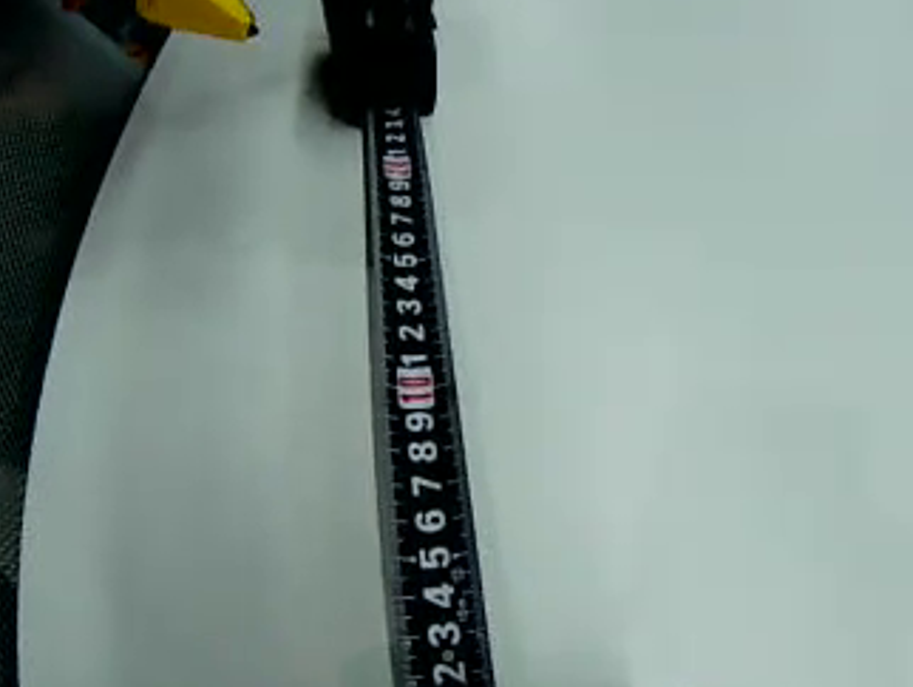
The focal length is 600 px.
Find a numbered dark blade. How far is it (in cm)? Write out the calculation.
Position in the image: (423, 492)
Edge pixels: (377, 442), (461, 431)
Size in the image = sqrt((461 - 377)**2 + (442 - 431)**2) = 85 px
True size ~ 2.4 cm
Depth = focal length * true size / size in the image = 600 * 2.4 / 85 = 16.9 cm
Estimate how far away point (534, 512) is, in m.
0.17
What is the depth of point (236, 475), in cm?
17.9
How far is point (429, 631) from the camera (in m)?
0.14
